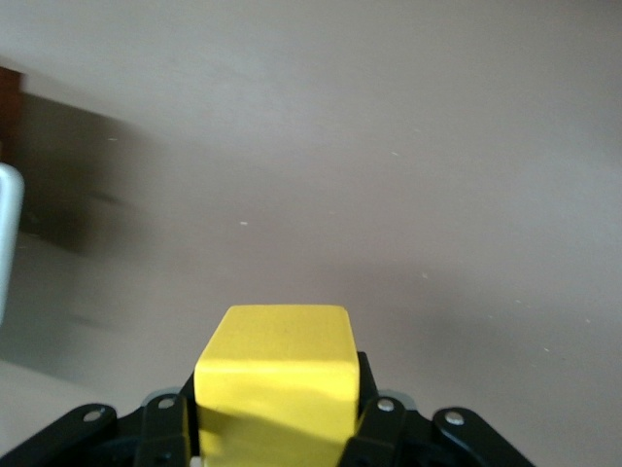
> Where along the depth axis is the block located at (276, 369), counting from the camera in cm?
11
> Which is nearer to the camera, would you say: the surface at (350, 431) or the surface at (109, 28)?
surface at (350, 431)
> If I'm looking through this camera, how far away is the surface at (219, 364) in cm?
11
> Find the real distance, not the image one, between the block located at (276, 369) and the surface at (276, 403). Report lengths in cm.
1
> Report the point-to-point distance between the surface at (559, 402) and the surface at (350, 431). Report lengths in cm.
45
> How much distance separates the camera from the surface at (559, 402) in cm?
44
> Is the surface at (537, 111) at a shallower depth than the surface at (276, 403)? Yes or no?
no
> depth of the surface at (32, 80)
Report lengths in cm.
45
